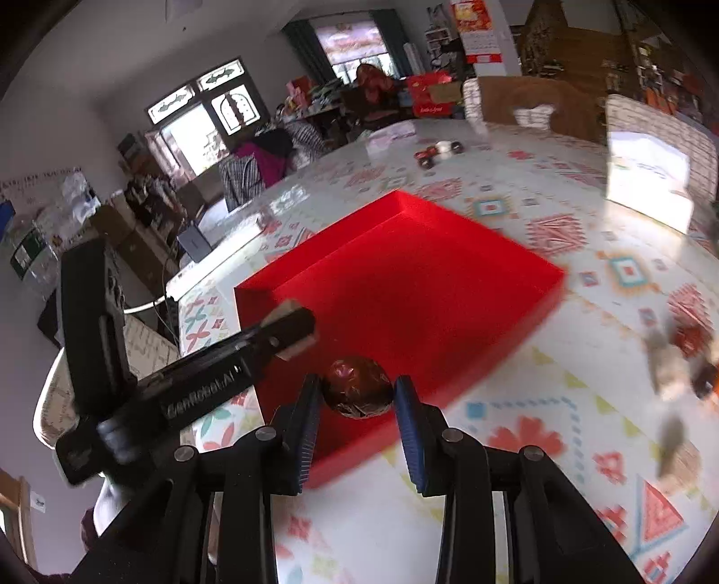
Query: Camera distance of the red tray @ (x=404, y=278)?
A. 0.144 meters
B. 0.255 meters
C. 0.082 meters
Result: B. 0.255 meters
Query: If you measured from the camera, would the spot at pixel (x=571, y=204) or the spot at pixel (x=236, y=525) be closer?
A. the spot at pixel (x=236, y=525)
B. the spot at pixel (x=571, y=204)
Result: A. the spot at pixel (x=236, y=525)
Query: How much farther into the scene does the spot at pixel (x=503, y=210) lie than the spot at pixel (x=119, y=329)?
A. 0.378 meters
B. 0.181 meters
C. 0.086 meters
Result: B. 0.181 meters
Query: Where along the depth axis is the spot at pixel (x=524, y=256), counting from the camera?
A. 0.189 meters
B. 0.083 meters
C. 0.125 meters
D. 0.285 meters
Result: A. 0.189 meters
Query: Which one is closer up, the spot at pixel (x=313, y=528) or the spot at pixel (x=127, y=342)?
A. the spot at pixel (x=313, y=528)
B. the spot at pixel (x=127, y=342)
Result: A. the spot at pixel (x=313, y=528)
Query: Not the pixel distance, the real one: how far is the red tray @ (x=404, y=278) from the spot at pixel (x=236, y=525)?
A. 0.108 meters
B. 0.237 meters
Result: B. 0.237 meters
